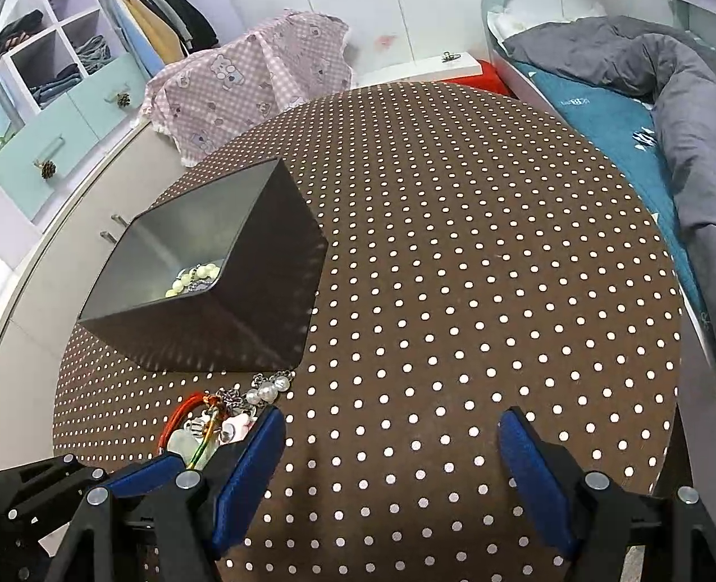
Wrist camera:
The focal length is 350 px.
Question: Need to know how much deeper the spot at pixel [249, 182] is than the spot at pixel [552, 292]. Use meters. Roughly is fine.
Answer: 0.05

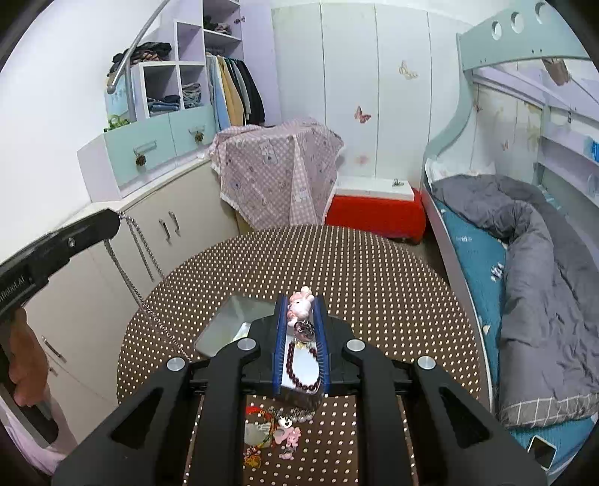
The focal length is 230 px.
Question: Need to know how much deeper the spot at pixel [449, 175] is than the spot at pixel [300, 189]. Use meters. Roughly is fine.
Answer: 0.24

